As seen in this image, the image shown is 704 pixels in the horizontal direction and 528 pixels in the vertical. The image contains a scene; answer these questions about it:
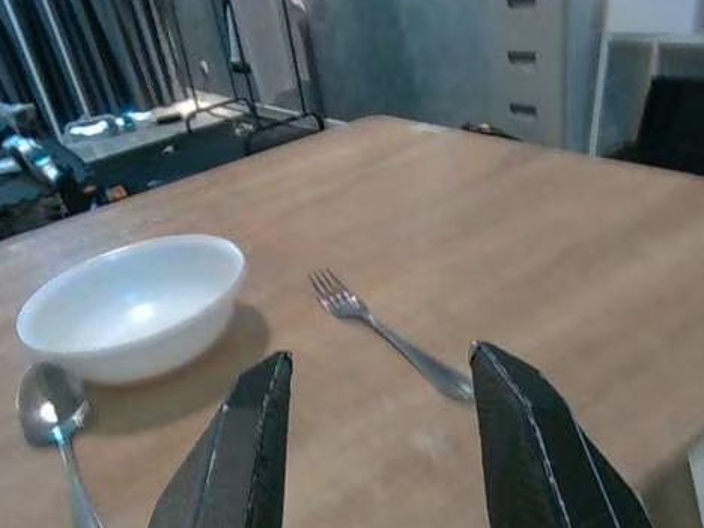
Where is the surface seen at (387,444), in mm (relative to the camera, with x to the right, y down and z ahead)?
(17, 86, 291)

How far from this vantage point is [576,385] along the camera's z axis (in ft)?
1.017

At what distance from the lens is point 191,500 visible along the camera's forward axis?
69mm

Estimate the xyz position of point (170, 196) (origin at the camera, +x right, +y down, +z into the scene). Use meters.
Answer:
(-0.214, -0.080, 0.721)

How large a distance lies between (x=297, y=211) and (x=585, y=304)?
11.95 inches

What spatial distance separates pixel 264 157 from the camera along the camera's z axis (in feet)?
2.598

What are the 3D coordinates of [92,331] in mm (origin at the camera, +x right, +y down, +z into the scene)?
(-167, 44, 388)

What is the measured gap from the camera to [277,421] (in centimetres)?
8.6

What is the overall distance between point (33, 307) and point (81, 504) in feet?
0.450

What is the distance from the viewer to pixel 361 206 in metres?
0.575

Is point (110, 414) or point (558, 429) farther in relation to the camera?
point (110, 414)

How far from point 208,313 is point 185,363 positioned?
0.036 meters

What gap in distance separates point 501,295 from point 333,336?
111mm

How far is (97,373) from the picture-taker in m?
0.333

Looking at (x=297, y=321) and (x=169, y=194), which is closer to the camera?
(x=297, y=321)

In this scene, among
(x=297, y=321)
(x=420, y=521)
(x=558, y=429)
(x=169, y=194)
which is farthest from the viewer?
(x=169, y=194)

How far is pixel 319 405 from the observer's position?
1.058 feet

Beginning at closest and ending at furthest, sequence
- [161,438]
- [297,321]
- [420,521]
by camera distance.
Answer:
[420,521]
[161,438]
[297,321]

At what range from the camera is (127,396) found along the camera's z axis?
35.1 centimetres

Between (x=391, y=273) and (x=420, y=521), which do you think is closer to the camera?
(x=420, y=521)

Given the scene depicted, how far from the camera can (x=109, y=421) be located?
33.4 cm

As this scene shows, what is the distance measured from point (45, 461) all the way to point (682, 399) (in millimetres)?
323

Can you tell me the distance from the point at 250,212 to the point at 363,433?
1.192 feet
